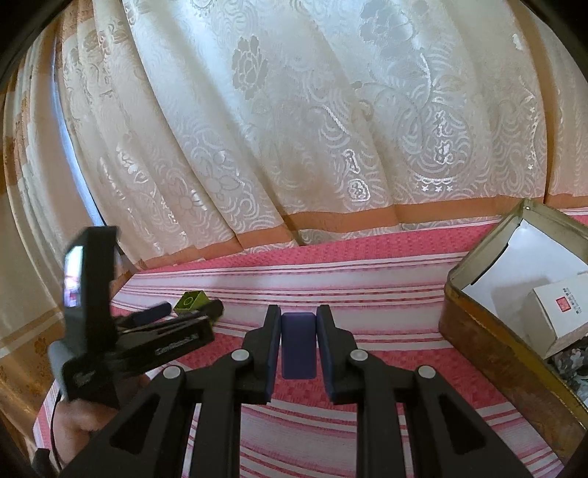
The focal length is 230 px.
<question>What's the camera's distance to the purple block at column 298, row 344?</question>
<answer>Approximately 10.7 centimeters.</answer>
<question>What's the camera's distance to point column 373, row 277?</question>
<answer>Approximately 23.1 centimeters.</answer>
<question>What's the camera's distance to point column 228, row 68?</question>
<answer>Approximately 22.6 centimeters.</answer>
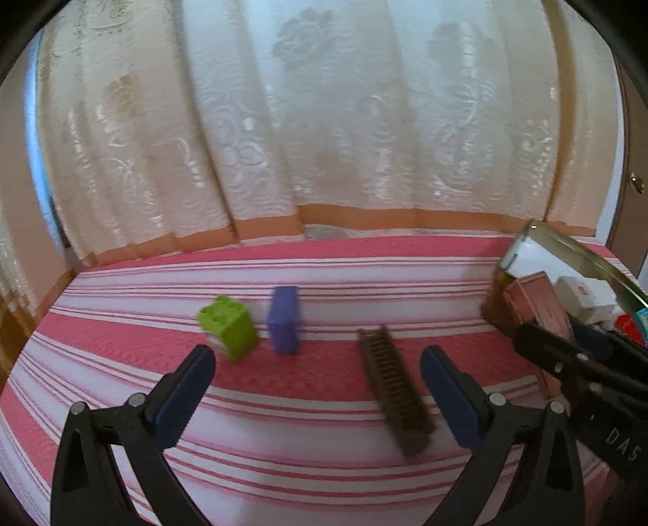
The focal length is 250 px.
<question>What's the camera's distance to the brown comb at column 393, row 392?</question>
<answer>Approximately 13.5 centimeters.</answer>
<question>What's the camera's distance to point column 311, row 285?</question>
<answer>Approximately 25.3 centimeters.</answer>
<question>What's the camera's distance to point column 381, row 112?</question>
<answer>Approximately 21.7 centimeters.</answer>
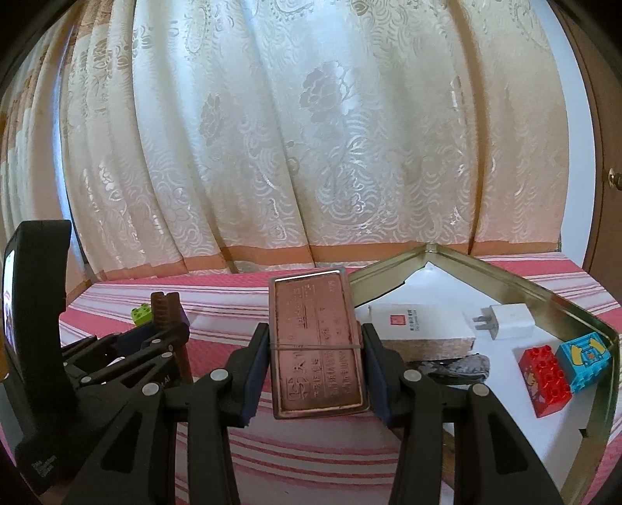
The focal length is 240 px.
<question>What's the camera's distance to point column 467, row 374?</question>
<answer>Approximately 12.6 centimeters.</answer>
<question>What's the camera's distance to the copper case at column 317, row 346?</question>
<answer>Approximately 10.4 centimeters.</answer>
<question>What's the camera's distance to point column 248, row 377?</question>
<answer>Approximately 7.7 centimeters.</answer>
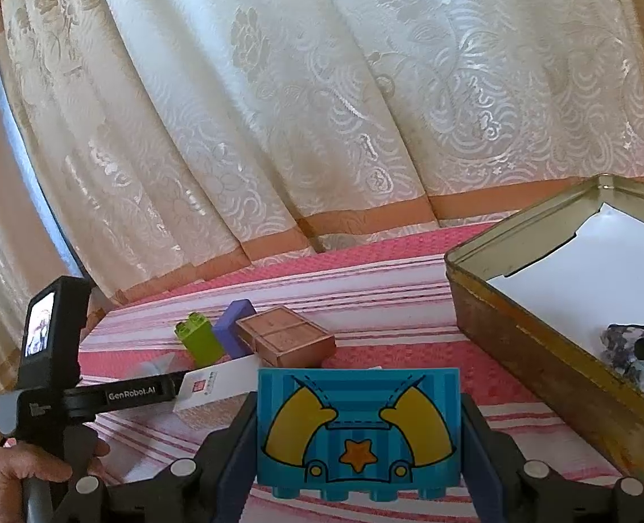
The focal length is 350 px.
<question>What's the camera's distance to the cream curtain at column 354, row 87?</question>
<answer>Approximately 30.4 centimeters.</answer>
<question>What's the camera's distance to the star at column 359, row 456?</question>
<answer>Approximately 8.6 centimeters.</answer>
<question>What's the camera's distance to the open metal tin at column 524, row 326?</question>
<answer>Approximately 13.9 centimeters.</answer>
